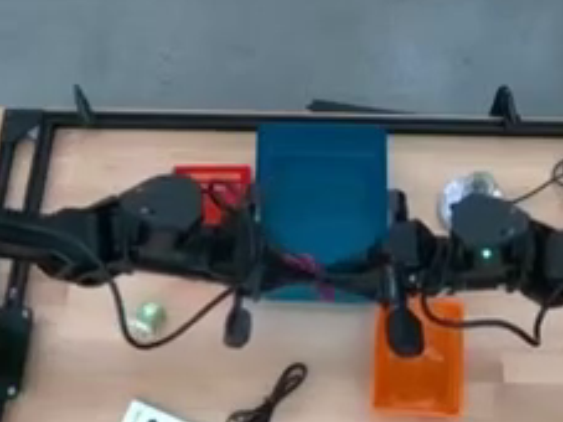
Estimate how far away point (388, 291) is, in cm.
86.8
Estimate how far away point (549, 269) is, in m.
0.82
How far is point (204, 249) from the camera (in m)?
0.83
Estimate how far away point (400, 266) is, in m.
0.82
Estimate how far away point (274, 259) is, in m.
0.87
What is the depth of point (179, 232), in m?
0.77
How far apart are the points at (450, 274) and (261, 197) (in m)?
0.22
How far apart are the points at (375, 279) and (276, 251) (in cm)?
11.3
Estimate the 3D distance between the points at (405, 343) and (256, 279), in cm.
17.2
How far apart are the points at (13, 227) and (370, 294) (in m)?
0.39
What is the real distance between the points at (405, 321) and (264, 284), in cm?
15.5
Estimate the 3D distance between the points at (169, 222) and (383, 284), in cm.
25.4
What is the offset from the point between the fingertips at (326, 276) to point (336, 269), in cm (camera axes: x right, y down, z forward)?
1.1, -0.9, -0.7
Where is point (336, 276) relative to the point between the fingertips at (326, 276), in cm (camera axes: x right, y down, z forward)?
1.1, 0.0, -1.2
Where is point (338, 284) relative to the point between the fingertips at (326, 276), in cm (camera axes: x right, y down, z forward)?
1.4, 0.8, -1.1
